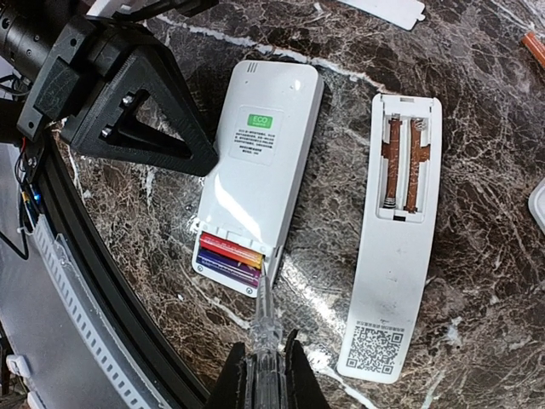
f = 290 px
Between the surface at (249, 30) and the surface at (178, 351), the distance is 0.25 m.
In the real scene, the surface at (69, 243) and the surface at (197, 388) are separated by 0.20 m, point to point.
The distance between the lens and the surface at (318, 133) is 0.16 m.
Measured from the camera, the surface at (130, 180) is 0.22 m away.
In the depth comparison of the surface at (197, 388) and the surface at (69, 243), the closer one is the surface at (197, 388).
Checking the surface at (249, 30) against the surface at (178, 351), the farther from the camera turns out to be the surface at (178, 351).
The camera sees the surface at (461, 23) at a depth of 0.12 m.
